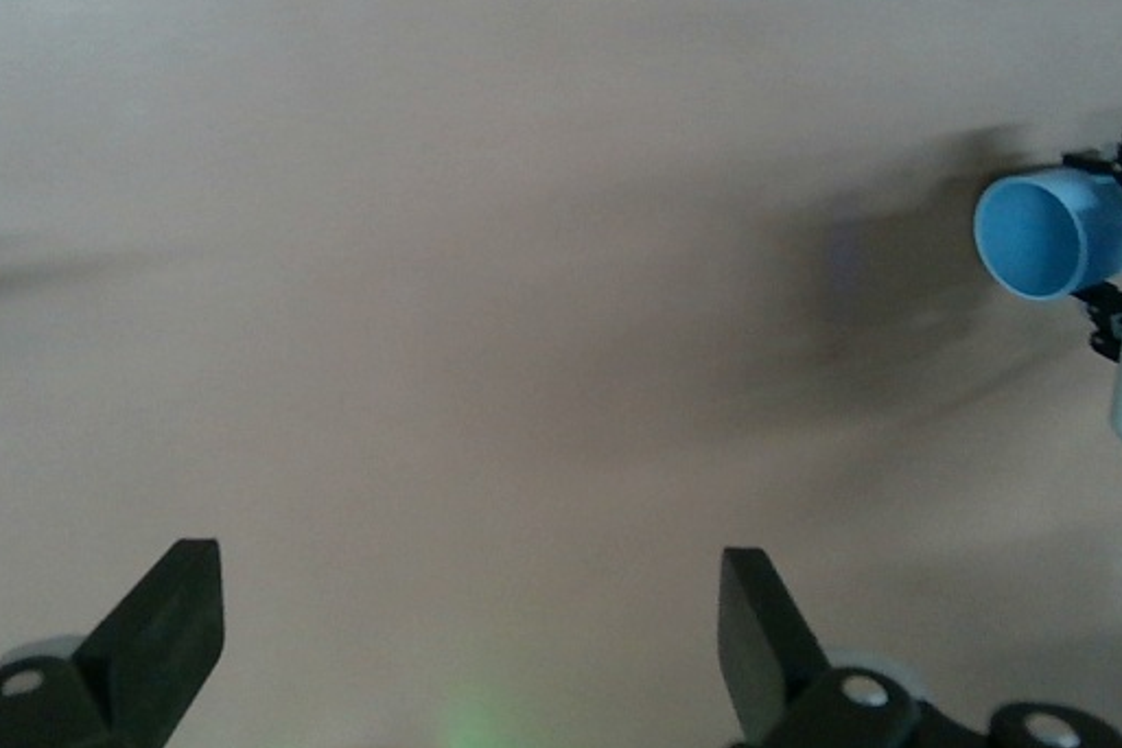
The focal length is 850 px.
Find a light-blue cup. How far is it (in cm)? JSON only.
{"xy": [1059, 230], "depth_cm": 49.0}
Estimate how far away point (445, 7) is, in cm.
47.6
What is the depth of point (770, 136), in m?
0.522
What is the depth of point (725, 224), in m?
0.538
